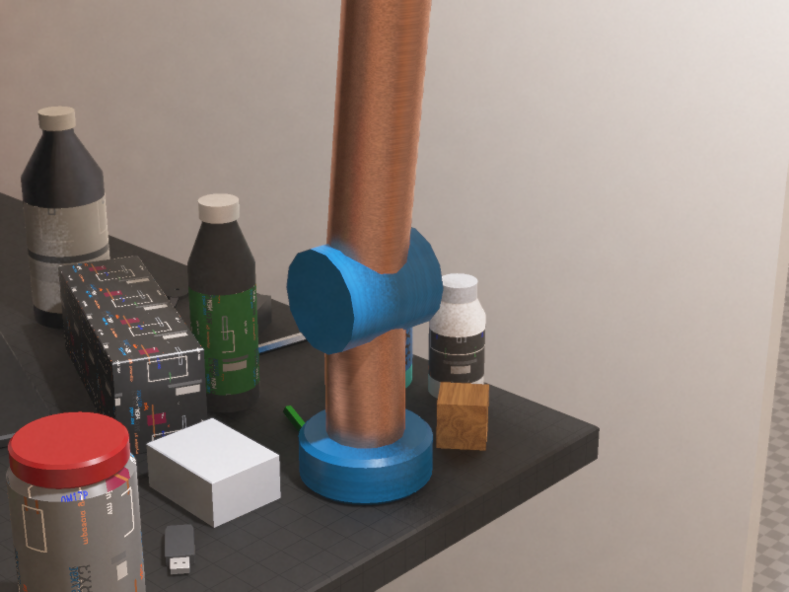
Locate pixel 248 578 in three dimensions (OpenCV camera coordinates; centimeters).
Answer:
(-9.1, 17.6, 91.2)

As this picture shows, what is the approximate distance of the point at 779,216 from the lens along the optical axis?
1.211 m

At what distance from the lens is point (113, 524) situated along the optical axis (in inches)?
31.73

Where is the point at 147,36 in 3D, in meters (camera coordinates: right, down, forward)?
(-0.292, -0.307, 1.733)

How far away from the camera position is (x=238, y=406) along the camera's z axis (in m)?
1.121

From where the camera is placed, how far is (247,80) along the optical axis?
1.630 m

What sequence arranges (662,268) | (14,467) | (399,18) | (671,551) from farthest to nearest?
1. (671,551)
2. (662,268)
3. (399,18)
4. (14,467)

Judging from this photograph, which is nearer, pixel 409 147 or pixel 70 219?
pixel 409 147

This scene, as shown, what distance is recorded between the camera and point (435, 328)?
1124mm

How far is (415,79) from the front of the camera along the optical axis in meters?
0.895

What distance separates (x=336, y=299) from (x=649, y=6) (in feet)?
1.525

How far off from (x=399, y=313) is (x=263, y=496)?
15.7 cm

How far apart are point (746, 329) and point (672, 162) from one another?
6.20 inches

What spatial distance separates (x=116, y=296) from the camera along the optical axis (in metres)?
1.139

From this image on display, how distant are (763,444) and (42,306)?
644 mm

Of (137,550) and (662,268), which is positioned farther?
(662,268)

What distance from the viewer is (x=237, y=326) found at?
1.097 metres
